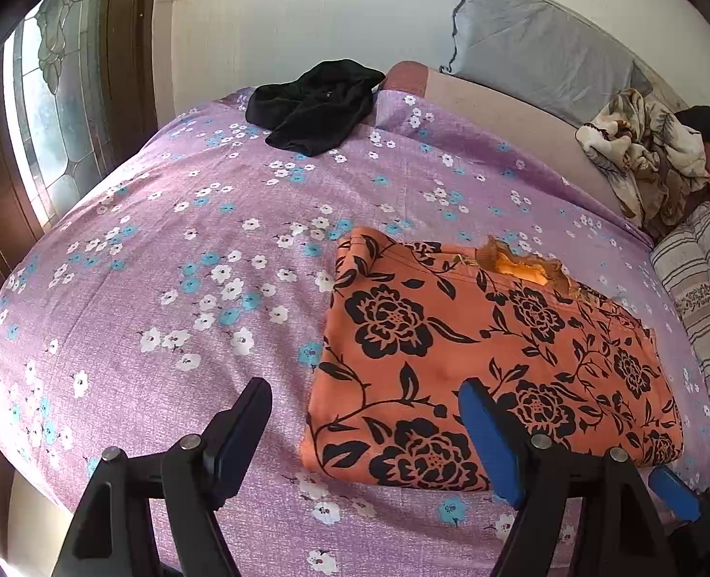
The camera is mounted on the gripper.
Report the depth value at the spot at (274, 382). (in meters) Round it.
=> Close to 0.22 m.
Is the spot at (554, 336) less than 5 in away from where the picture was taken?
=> no
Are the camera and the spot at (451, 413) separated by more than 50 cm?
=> no
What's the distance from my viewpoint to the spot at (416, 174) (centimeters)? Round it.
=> About 52 cm from the camera.
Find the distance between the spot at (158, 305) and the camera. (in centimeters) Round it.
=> The spot at (158, 305) sits about 25 cm away.
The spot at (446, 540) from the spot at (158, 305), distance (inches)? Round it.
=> ~13 in
